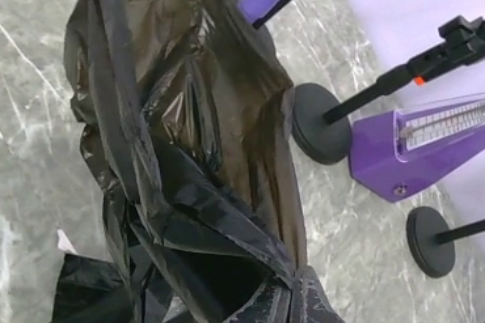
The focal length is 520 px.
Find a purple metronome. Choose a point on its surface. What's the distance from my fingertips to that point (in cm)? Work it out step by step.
Where the fingertips would meet: pixel (296, 274), depth ≈ 14.9 cm
Purple metronome: pixel (404, 151), depth ≈ 65.8 cm
Forward = object depth - fingertip depth = 65.8 - 14.9 = 50.9 cm
Right of the fingertips ≈ 11.8 cm
Down from the fingertips ≈ -9.8 cm
Distance = √(forward² + right² + down²) = √(50.9² + 11.8² + (-9.8)²) = 53.2 cm
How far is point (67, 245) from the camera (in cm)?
39.3
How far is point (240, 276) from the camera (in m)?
0.15
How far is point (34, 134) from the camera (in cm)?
40.1
